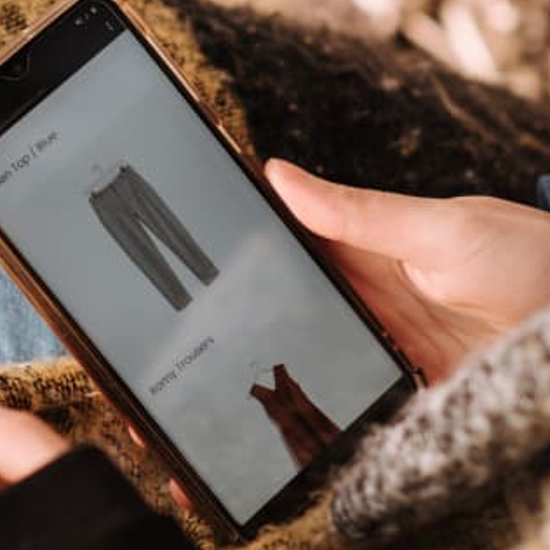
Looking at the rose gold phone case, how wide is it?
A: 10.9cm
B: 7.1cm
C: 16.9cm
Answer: B
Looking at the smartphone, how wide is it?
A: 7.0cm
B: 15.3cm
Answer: A
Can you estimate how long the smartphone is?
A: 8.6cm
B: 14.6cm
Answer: B
